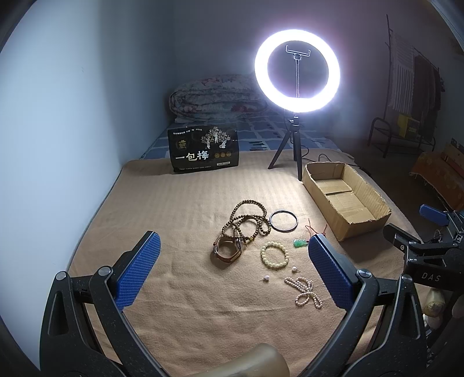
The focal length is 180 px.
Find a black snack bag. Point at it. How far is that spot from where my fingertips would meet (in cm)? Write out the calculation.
Where the fingertips would meet: at (231, 229), depth ≈ 13.1 cm
Black snack bag: at (197, 148), depth ≈ 57.9 cm
Forward = object depth − fingertip depth = 57.9 − 13.1 = 44.8 cm
Right of the fingertips ≈ -11.6 cm
Down from the fingertips ≈ -14.9 cm
Straight-line distance = √(forward² + right² + down²) = √(44.8² + (-11.6)² + (-14.9)²) = 48.6 cm
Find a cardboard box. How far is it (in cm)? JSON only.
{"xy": [353, 210], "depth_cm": 40.5}
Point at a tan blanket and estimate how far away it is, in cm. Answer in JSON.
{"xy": [200, 311], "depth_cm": 24.0}
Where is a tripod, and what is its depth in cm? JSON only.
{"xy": [293, 130], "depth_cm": 52.4}
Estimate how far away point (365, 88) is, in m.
1.379
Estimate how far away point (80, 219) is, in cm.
36.3
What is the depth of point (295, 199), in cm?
47.0
